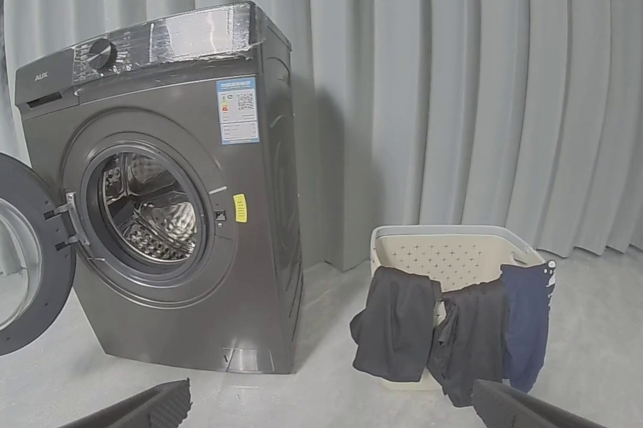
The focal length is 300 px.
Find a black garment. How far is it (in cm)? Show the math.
Location: (392, 332)
Edges: (355, 315), (432, 334)
Size in the image = √((432 - 355)² + (334 - 315)²) = 79 px
Real size ≈ 15.3 cm
Depth = focal length · real size / size in the image = 300 · 15.3 / 79 = 58.1 cm
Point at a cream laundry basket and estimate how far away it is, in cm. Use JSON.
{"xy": [454, 255], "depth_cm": 79.2}
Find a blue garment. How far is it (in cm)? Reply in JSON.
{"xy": [529, 286], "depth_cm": 51.3}
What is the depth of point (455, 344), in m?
0.556
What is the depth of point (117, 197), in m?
0.842
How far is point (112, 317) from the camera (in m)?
0.699
